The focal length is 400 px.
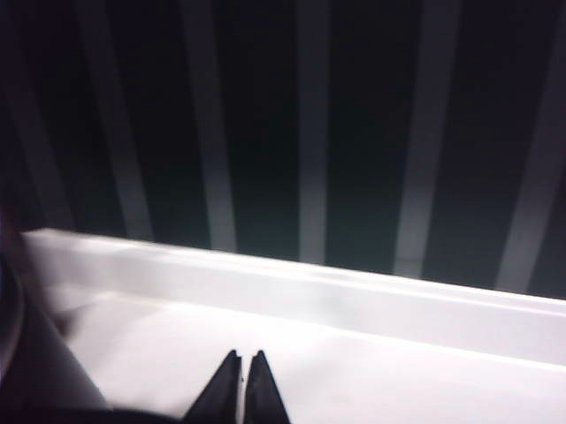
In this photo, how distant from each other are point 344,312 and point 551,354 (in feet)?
0.54

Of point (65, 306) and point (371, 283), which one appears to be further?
point (65, 306)

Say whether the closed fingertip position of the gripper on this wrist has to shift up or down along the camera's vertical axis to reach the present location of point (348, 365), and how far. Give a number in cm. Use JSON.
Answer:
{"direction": "down", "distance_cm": 8.6}

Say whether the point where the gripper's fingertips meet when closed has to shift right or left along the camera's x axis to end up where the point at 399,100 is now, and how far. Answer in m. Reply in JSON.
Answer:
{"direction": "right", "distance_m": 0.081}

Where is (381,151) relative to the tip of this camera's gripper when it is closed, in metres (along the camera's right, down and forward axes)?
(0.075, -0.079, 0.187)

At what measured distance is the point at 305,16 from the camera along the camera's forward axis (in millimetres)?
248

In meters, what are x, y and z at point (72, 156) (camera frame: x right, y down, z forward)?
(-0.182, -0.046, 0.341)

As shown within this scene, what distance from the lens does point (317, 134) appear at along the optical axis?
282 millimetres

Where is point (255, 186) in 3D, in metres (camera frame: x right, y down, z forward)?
(-0.026, -0.019, 0.320)

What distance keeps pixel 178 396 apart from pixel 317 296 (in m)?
0.13

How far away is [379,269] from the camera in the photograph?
0.33 m

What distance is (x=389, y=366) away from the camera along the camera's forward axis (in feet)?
1.05

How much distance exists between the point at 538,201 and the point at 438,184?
0.07 metres

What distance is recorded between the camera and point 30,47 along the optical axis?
0.29 metres

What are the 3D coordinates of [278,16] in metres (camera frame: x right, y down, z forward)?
(-0.006, -0.122, 0.253)

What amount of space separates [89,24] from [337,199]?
0.21m

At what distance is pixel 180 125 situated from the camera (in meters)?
0.31

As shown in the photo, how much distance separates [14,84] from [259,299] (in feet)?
0.85

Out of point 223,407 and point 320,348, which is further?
point 320,348

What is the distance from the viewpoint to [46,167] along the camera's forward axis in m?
0.35

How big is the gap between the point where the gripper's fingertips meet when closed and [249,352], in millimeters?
248

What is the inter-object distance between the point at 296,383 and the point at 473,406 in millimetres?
128

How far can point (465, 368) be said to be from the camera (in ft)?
1.05

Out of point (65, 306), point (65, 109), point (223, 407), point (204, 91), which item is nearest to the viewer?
point (223, 407)

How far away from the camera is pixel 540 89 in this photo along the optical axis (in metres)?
0.24

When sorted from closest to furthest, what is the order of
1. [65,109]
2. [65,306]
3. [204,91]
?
[204,91] < [65,109] < [65,306]

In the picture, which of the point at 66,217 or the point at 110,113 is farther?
the point at 66,217
